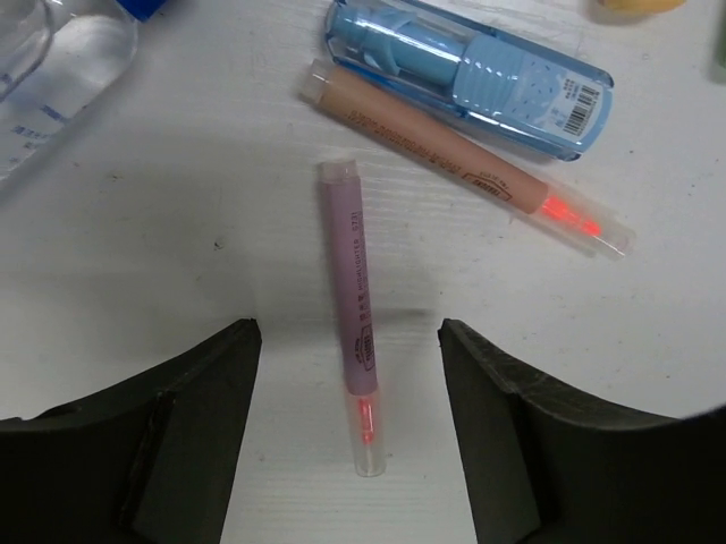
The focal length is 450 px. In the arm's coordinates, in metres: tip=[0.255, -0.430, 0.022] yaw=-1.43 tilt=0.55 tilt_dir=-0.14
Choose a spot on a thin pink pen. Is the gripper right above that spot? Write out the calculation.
Thin pink pen: at (354, 329)
Going straight down, the gripper lands at: (347, 321)
Gap right in the image ≈ 0.003 m
Gap up in the image ≈ -0.003 m
Image right, in the arm's axes = (cos(yaw), sin(yaw)) = (cos(-1.43), sin(-1.43)) = (0.140, -0.990)
Image up, in the arm's axes = (-sin(yaw), cos(yaw)) = (0.990, 0.140)
Move = gap right · image right + gap up · image up = 0.003 · (0.140, -0.990) + (-0.003) · (0.990, 0.140) = (-0.003, -0.003) m
New position = tip + move = (0.255, -0.430) + (-0.003, -0.003) = (0.252, -0.433) m
Length of the move = √((-0.003)² + (-0.003)²) = 0.004 m
Lined up (within 0.02 m)? 0.004 < 0.02, so yes
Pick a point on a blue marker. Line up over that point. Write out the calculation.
Blue marker: at (471, 74)
Going straight down, the gripper lands at: (347, 321)
Gap right in the image ≈ 0.034 m
Gap up in the image ≈ 0.077 m
Image right, in the arm's axes = (cos(yaw), sin(yaw)) = (cos(-1.43), sin(-1.43)) = (0.140, -0.990)
Image up, in the arm's axes = (-sin(yaw), cos(yaw)) = (0.990, 0.140)
Move = gap right · image right + gap up · image up = 0.034 · (0.140, -0.990) + 0.077 · (0.990, 0.140) = (0.081, -0.023) m
New position = tip + move = (0.255, -0.430) + (0.081, -0.023) = (0.336, -0.453) m
Length of the move = √(0.081² + (-0.023)²) = 0.084 m
Already lined up (within 0.02 m)? 0.084 ≥ 0.02, so no
